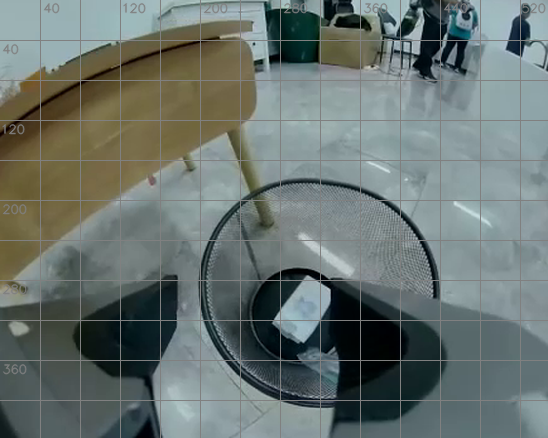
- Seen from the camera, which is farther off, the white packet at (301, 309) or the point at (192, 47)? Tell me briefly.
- The white packet at (301, 309) is deeper.
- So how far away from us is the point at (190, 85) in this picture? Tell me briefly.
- That's 15.5 cm.
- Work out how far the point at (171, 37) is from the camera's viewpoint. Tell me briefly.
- Estimated at 10.1 cm.
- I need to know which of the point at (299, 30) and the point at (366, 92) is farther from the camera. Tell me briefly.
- It's the point at (299, 30).
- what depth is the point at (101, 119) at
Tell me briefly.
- Its depth is about 10.9 cm.
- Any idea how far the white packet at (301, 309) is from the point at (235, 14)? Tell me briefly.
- Looks like 214.9 cm.
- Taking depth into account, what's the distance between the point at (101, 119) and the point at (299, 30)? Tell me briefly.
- I get 263.7 cm.
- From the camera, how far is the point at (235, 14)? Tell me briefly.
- It's about 110.6 cm away.
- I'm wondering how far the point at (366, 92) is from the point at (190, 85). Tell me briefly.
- 151.8 cm
